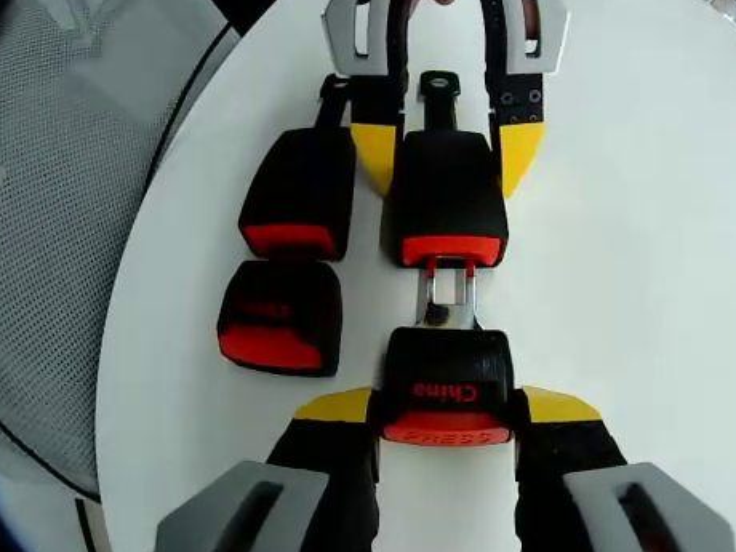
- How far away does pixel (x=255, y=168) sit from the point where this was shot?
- 20.9 cm
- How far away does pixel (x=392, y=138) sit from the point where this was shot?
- 14.6 cm
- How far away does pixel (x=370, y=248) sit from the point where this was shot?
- 17.4 cm
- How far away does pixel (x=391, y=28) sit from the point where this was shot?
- 11.0 cm
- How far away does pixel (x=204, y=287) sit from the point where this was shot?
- 17.6 cm
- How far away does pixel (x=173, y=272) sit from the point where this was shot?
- 18.3 cm
